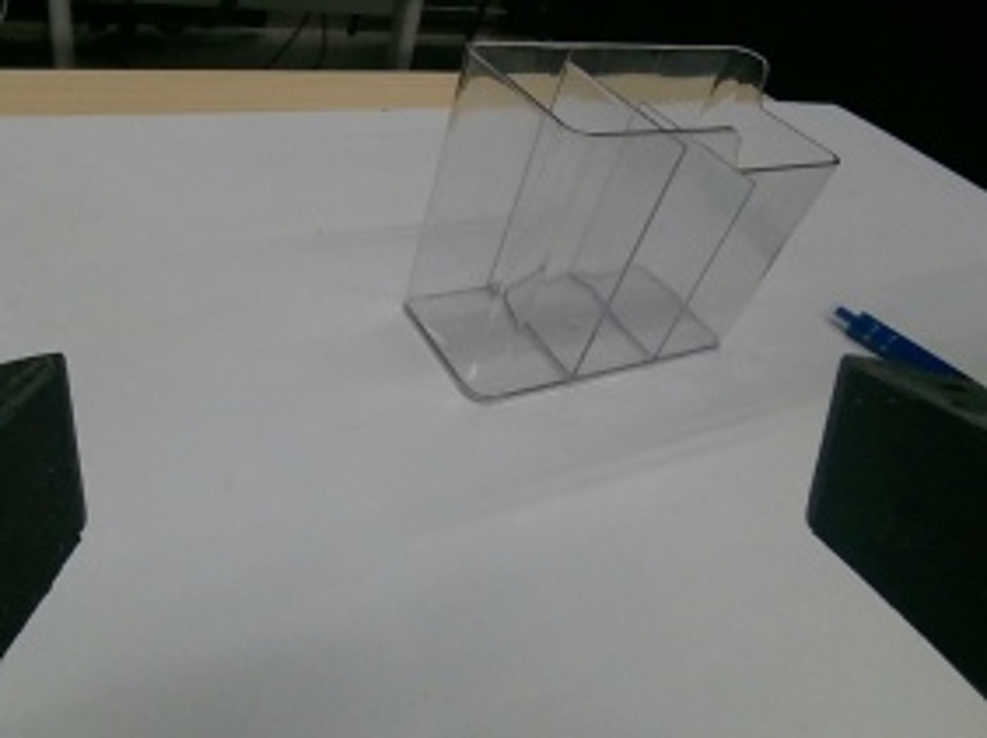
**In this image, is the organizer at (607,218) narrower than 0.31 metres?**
Yes.

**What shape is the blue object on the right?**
Long and thin

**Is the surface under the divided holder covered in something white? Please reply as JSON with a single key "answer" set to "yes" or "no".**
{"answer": "yes"}

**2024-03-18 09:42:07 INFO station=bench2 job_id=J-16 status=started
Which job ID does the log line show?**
J-16

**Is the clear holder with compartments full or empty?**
Empty

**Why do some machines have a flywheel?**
A flywheel stores rotational energy and helps keep the machine's speed steady.

